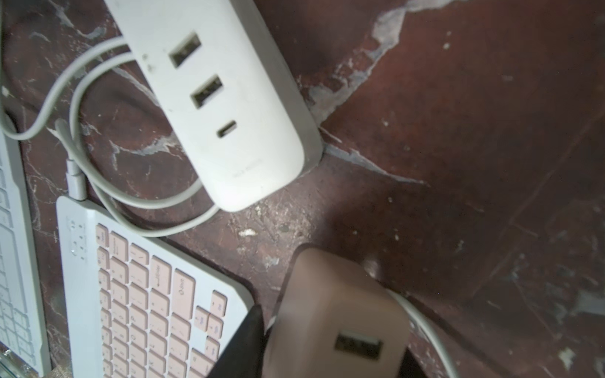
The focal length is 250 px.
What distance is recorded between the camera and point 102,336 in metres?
0.200

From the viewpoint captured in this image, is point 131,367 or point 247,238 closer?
point 247,238

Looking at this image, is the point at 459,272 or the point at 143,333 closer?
the point at 459,272

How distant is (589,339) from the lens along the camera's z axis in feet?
0.280

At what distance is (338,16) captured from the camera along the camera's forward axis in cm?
8.5

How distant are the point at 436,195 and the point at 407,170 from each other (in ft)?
0.044

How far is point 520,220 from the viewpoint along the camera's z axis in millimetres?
83

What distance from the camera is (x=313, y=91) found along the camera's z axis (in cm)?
9.6

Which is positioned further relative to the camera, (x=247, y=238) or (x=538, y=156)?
(x=247, y=238)

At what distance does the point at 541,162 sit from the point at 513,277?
0.040 meters

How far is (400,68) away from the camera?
83 millimetres

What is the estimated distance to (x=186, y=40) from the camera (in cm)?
8.0

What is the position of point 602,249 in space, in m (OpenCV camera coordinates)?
(0.096, 0.018, 0.077)

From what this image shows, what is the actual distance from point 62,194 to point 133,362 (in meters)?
0.123

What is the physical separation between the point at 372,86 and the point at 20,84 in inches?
8.60

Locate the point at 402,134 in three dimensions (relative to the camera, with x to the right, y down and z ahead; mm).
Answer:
(37, -19, 89)

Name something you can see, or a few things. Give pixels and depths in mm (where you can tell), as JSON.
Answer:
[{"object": "white power strip", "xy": [214, 72], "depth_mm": 79}, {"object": "brown charger", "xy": [333, 310]}]

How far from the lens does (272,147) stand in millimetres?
80
